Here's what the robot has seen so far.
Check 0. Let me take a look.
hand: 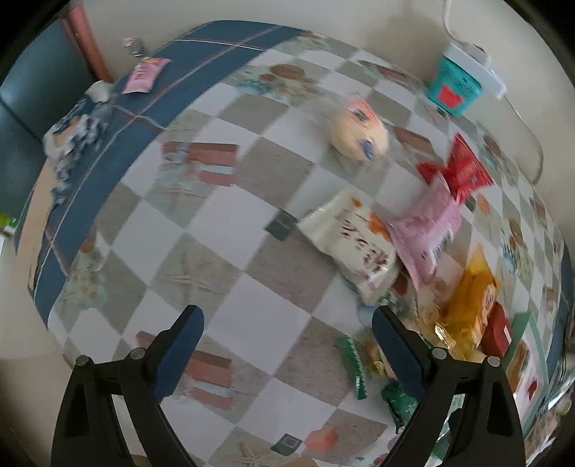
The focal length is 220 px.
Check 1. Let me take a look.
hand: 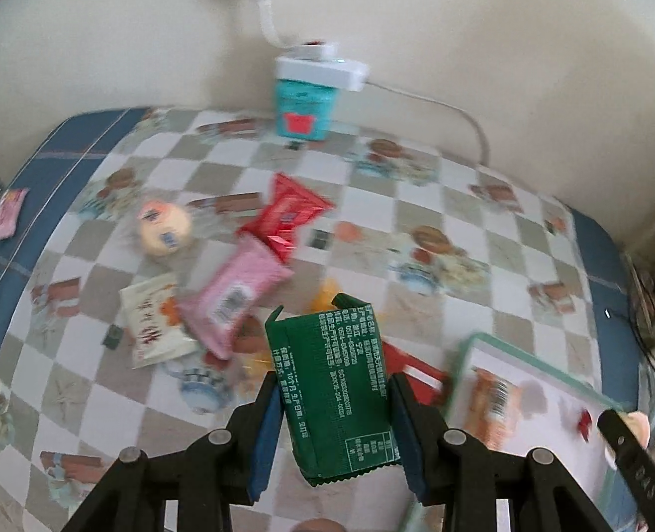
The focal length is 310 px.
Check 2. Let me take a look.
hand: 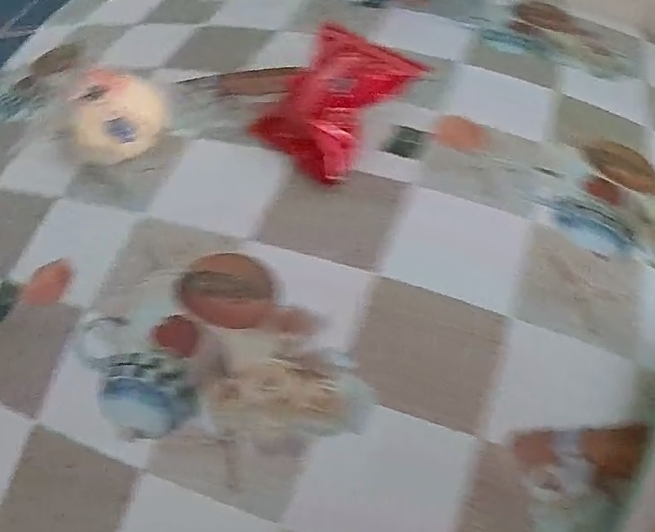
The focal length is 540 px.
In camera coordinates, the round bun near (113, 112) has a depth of 276mm.
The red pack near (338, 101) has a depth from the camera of 264mm.
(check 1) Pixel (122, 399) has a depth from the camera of 215mm.
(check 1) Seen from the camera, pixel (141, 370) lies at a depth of 233mm.
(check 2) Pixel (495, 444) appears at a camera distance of 205mm.
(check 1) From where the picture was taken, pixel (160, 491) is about 56mm away.
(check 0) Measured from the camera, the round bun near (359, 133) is 173mm away.
